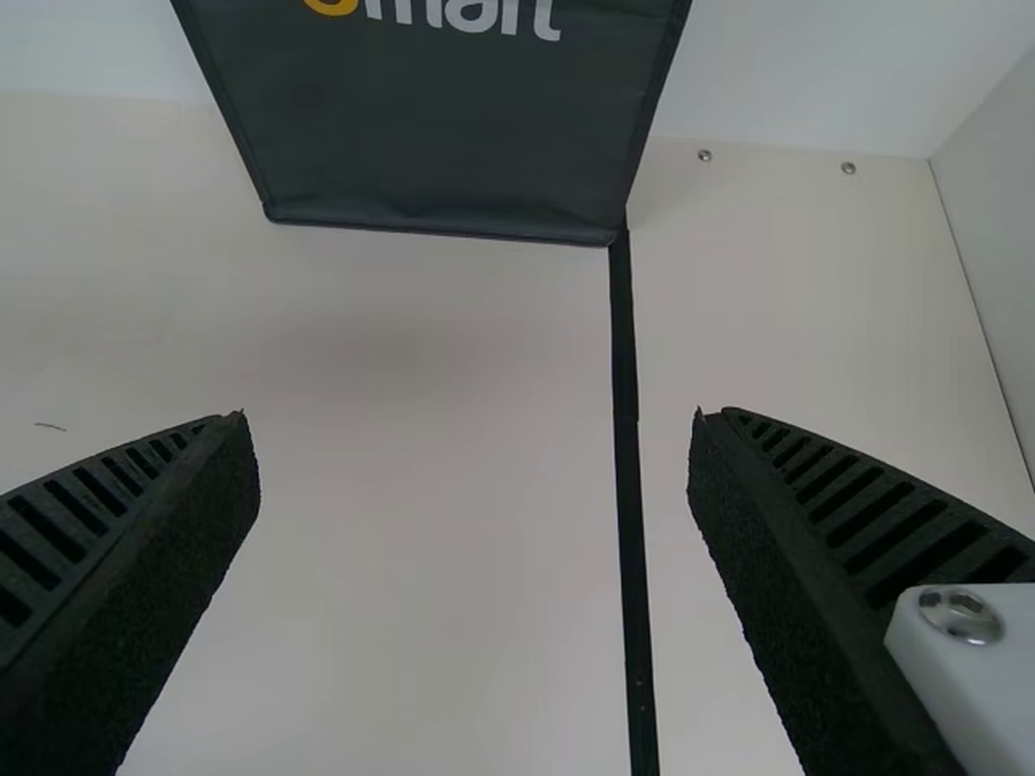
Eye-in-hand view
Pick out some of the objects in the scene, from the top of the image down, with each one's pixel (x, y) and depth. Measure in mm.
1. black strip: [194, 34]; 374 mm
2. black strip: [667, 49]; 379 mm
3. black strip: [280, 214]; 517 mm
4. black strip: [633, 555]; 435 mm

